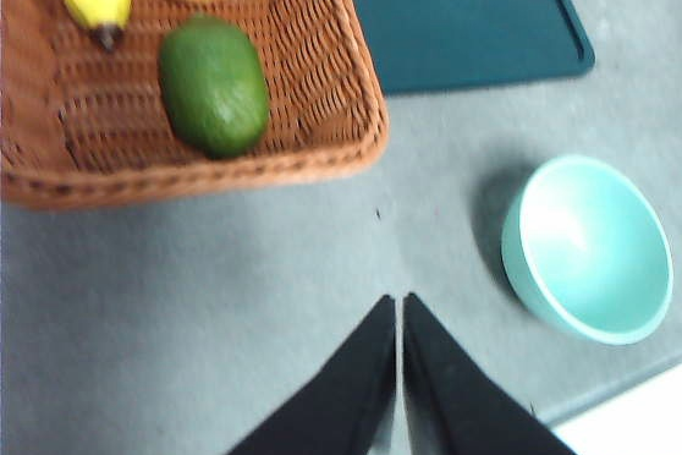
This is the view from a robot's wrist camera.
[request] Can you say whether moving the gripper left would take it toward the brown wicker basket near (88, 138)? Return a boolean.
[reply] true
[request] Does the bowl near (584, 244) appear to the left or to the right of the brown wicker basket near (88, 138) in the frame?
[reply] right
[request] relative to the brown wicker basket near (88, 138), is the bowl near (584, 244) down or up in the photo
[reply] down
